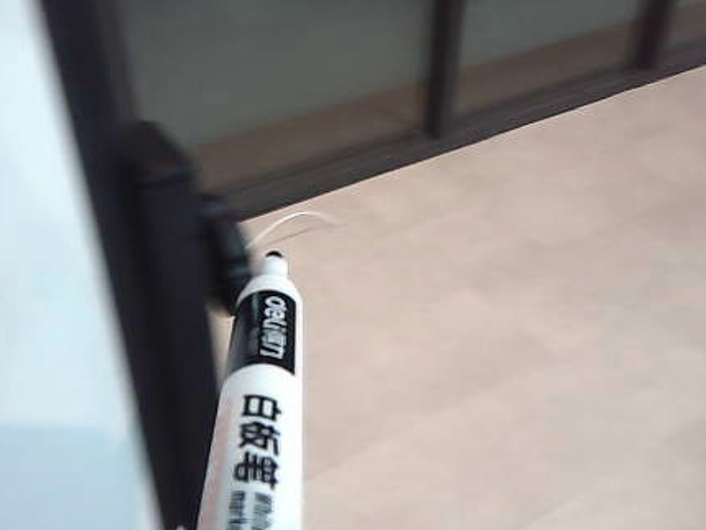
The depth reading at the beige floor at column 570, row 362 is 1.87m.
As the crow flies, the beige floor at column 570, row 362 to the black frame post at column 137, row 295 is 1.72m.
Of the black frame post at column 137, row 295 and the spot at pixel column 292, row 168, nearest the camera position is the black frame post at column 137, row 295.
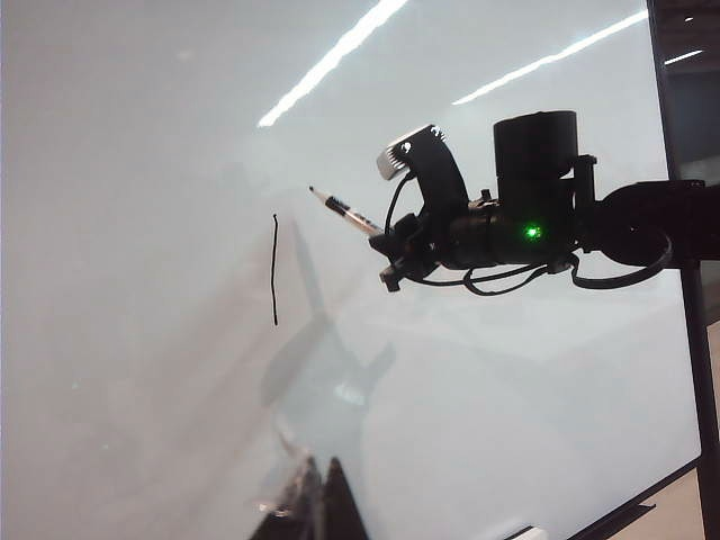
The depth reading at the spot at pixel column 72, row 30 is 0.50m.
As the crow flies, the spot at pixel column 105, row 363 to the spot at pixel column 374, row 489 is 0.35m.
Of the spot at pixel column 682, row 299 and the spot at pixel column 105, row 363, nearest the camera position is the spot at pixel column 105, row 363.
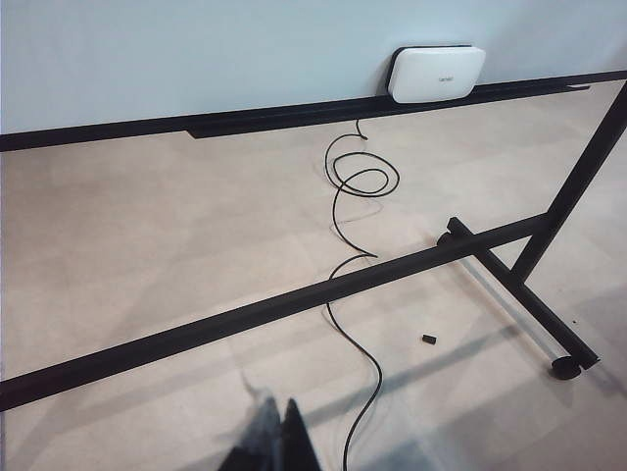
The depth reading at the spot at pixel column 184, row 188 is 1.44m.
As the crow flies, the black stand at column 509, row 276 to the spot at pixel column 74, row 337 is 1.08m.
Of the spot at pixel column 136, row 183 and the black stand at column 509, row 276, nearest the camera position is the black stand at column 509, row 276.
